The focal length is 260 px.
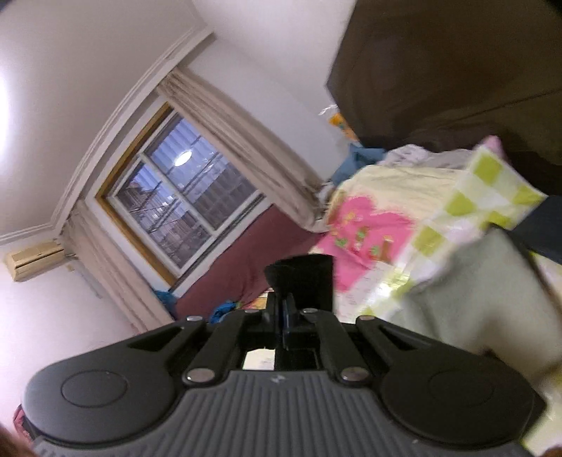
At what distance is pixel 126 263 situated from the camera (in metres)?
2.404

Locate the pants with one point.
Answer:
(306,281)

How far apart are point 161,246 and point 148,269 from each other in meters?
0.297

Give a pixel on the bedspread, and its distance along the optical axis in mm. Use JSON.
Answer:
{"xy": [439, 225], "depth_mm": 446}

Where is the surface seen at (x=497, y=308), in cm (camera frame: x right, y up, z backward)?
(25.0, -8.0, -21.1)

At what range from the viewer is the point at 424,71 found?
476 millimetres

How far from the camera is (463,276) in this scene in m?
0.267

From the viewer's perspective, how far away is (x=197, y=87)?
6.720ft

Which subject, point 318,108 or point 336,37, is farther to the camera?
point 318,108

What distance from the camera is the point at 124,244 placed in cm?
245.8

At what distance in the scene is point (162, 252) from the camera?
8.637 ft

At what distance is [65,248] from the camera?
225.6cm

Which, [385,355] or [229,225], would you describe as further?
[229,225]

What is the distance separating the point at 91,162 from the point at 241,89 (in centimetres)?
168.1

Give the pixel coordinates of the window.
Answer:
(183, 204)

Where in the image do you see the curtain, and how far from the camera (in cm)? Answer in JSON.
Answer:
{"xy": [253, 148], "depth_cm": 209.1}

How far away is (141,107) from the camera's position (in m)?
2.124

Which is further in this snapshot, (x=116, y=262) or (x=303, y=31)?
(x=116, y=262)

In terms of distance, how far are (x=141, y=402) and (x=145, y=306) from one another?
2737mm

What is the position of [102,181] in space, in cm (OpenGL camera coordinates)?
(-189.2, 61.5, -232.7)

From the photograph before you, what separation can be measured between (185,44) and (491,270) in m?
2.789
